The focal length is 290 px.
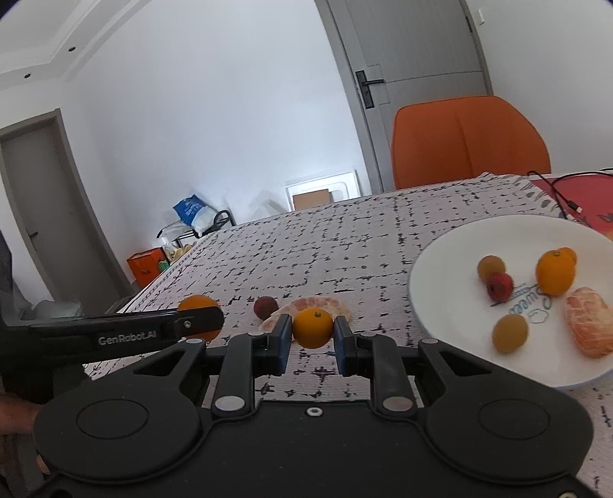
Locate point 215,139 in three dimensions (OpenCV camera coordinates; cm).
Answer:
(-67.7, -77.8, 175.6)

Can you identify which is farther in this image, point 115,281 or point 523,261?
point 115,281

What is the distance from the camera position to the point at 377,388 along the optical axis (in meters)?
0.064

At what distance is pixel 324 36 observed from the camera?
131.1 centimetres

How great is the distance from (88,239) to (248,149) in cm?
175.7

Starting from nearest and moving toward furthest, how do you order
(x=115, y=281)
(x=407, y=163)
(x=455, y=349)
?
1. (x=455, y=349)
2. (x=407, y=163)
3. (x=115, y=281)

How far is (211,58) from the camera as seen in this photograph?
4.817 ft

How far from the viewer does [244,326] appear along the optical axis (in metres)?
0.288

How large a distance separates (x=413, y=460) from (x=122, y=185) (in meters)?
2.728

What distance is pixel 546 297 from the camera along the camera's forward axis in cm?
17.9

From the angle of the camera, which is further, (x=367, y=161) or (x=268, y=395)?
(x=367, y=161)

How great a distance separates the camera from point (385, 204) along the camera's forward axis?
1.559 ft

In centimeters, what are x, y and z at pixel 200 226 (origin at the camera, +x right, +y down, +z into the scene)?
(-78.1, -18.4, 184.9)

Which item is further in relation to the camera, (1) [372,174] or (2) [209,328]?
(1) [372,174]

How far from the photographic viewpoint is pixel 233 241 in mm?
535

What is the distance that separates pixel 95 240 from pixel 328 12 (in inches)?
103.80

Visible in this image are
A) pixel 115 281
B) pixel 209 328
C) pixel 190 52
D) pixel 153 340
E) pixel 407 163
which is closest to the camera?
pixel 153 340

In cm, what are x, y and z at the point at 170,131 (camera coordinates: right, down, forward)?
(-105.8, -89.7, 176.9)

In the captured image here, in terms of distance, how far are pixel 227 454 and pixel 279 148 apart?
1831 mm

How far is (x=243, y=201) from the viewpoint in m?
1.944

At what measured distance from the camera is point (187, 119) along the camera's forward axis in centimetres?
171.2

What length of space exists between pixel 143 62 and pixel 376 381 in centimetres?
244.9

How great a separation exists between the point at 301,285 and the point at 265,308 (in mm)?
58
